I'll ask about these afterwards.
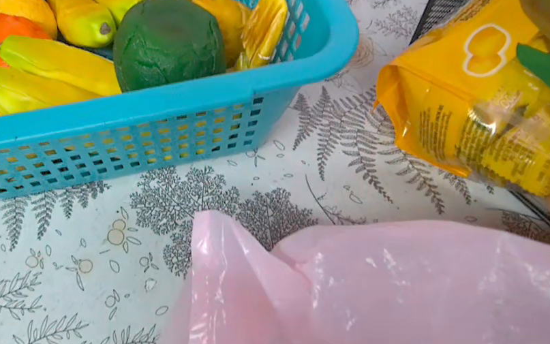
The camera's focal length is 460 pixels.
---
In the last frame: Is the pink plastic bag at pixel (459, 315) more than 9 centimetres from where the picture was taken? yep
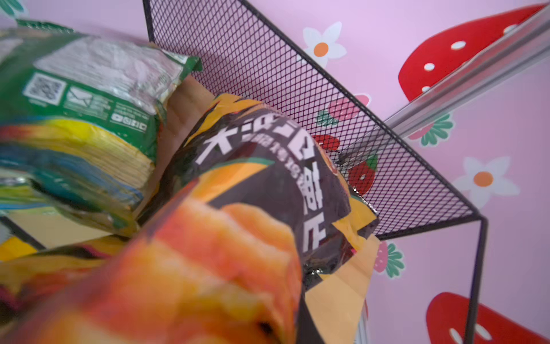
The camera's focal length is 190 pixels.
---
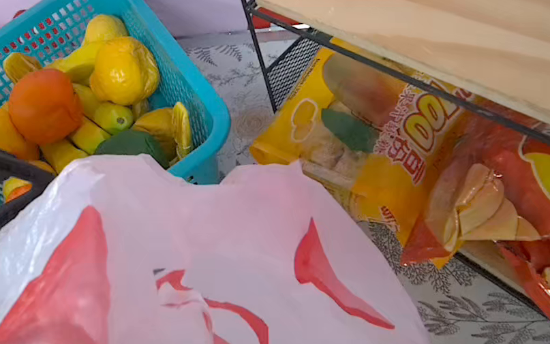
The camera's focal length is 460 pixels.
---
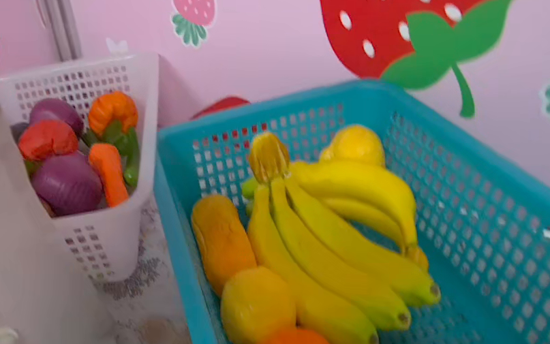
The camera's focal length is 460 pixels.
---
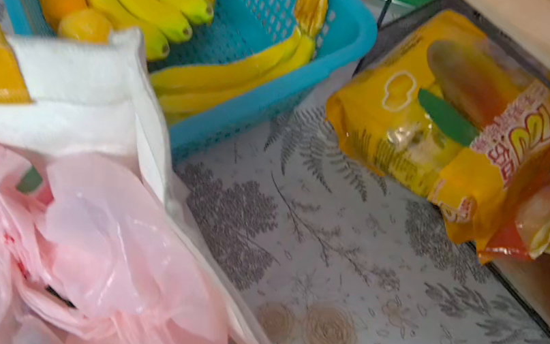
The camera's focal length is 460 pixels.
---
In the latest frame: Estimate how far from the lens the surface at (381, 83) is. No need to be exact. Close to 39 centimetres.
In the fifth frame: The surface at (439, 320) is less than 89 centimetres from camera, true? yep
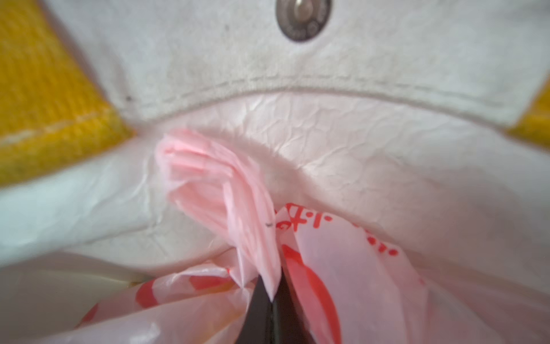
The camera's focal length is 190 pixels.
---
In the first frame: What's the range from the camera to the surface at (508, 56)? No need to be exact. The surface at (508, 56) sits about 27 centimetres away.
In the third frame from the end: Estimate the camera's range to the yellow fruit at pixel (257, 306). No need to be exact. About 33 centimetres.
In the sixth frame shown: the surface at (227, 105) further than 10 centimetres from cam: nope
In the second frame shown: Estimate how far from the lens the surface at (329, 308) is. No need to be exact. Somewhere near 16 centimetres.
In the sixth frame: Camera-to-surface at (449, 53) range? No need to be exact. It's 5 centimetres away.
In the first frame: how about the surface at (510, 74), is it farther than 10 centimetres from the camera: yep
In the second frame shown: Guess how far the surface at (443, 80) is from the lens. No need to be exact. It's roughly 30 centimetres from the lens.
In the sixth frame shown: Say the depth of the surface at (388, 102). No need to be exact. I'd say 6 centimetres.
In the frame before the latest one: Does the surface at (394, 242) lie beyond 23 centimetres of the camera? yep
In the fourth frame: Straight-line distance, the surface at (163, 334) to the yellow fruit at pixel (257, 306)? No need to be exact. ~11 centimetres
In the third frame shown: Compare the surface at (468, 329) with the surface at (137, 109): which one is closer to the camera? It's the surface at (468, 329).
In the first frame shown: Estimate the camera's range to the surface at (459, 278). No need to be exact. Maybe 20 centimetres.
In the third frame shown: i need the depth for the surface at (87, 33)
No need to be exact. About 52 centimetres.
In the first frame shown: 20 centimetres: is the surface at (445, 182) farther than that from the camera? yep
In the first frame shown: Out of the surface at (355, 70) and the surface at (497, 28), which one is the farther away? The more distant is the surface at (355, 70).
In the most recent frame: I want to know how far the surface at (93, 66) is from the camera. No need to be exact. 5 centimetres or so.
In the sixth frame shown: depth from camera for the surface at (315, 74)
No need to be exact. Roughly 6 centimetres.
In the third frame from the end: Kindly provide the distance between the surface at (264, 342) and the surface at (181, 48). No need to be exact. That's roughly 40 centimetres.
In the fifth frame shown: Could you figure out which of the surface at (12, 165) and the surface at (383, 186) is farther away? The surface at (383, 186), I'd say.
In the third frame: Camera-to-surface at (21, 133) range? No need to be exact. Depth: 43 centimetres.
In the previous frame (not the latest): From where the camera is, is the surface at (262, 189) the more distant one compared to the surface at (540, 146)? yep
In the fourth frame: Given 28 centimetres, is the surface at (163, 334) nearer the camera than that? nope
